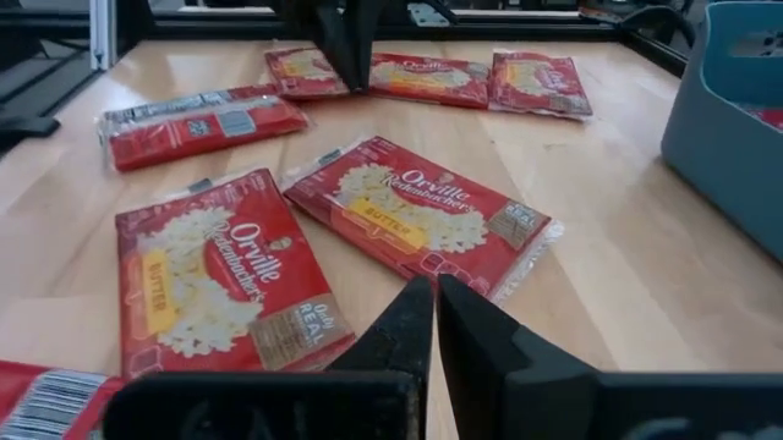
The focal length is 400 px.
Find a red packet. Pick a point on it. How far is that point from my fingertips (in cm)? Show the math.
Where the fingertips would meet: pixel (431, 289), depth: about 10.9 cm
Red packet: pixel (534, 83), depth: about 43.5 cm
Forward = object depth - fingertip depth = 43.5 - 10.9 = 32.6 cm
Right of the fingertips: about 14.5 cm
Down from the fingertips: about -17.2 cm
Total distance = sqrt(forward^2 + right^2 + down^2) = sqrt(32.6^2 + 14.5^2 + (-17.2)^2) = 39.6 cm
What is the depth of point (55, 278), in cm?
22.7
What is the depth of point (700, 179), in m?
0.303
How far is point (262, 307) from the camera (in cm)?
20.0
